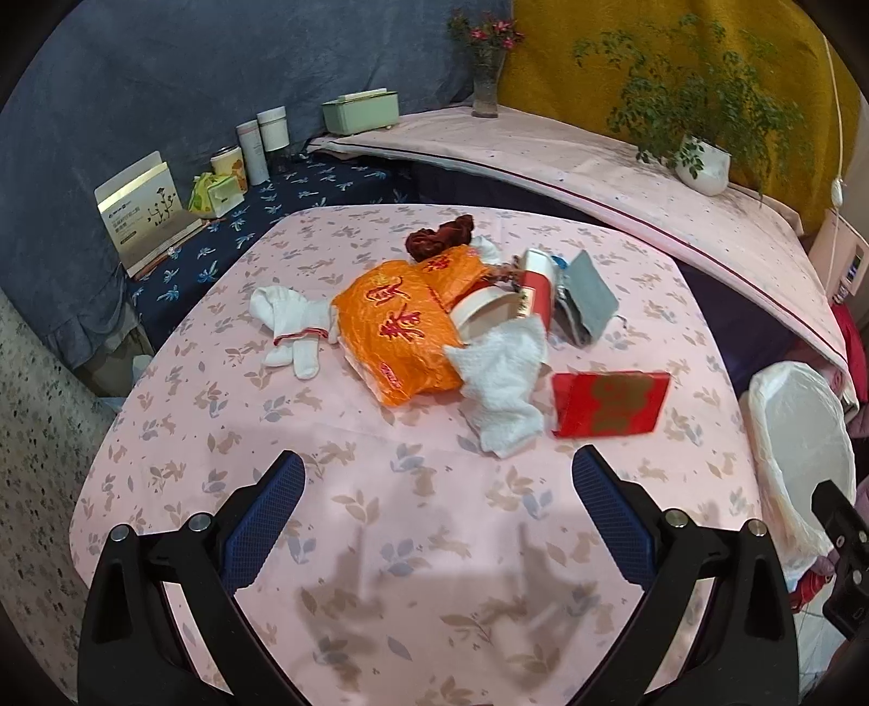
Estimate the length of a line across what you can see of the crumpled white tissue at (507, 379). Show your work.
Actual size ≈ 8.4 cm
Opposite edges: (491, 328), (528, 443)
Size in pixels = √((528 - 491)² + (443 - 328)²) = 121 px
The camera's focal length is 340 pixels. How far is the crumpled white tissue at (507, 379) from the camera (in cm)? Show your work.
Distance = focal length × actual size / size in pixels = 340 × 8.4 / 121 = 23.6 cm
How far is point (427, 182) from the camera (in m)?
0.79
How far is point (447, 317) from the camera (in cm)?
26.4
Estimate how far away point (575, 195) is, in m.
0.48
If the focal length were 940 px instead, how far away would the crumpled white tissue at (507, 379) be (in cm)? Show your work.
Distance = focal length × actual size / size in pixels = 940 × 8.4 / 121 = 65.3 cm
